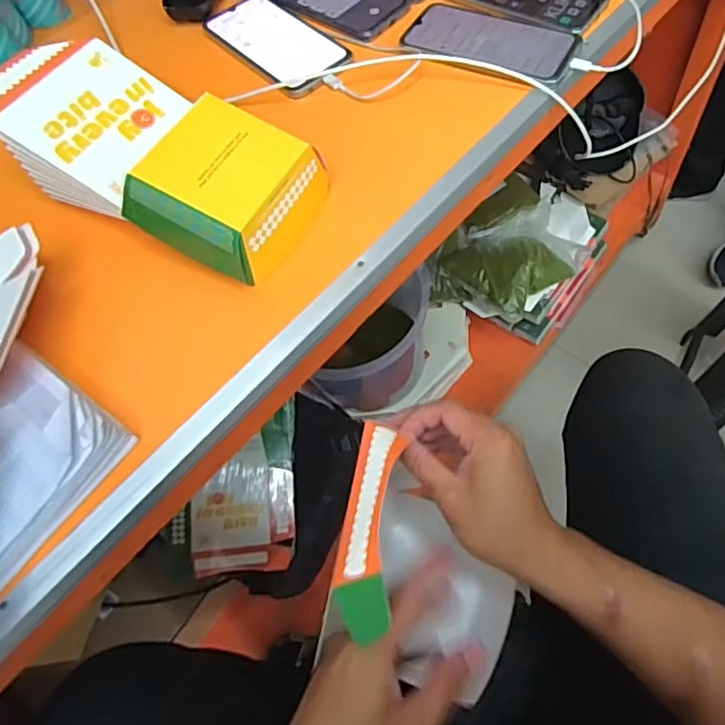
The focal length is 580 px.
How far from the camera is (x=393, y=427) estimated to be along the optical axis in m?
0.419

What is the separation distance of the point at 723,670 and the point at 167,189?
0.467m

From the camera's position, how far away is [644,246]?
1309 millimetres

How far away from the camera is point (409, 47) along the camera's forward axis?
532mm

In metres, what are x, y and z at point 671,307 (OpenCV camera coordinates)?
(0.711, -0.127, 1.222)

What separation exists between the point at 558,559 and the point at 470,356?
726 millimetres

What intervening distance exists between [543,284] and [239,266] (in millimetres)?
703

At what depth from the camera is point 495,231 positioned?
40.88 inches

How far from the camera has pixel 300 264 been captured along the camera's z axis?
0.532 m

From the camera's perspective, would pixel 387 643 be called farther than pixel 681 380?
No

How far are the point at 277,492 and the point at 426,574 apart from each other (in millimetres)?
539

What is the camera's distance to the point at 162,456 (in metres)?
0.408

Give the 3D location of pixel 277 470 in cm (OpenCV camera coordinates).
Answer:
(-11.4, 14.7, 91.5)

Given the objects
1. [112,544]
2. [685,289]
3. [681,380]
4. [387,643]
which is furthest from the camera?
[685,289]

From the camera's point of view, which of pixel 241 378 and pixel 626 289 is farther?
pixel 626 289

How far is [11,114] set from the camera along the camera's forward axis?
1.445ft

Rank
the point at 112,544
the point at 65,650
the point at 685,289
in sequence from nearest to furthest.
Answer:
the point at 112,544 → the point at 65,650 → the point at 685,289

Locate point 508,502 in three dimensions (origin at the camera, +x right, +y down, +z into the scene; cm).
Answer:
(9.7, 8.6, 38.0)

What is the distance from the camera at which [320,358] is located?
454 mm

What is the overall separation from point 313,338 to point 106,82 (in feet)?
0.867

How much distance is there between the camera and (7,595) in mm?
391

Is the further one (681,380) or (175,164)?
(681,380)

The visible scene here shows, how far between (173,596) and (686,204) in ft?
4.581
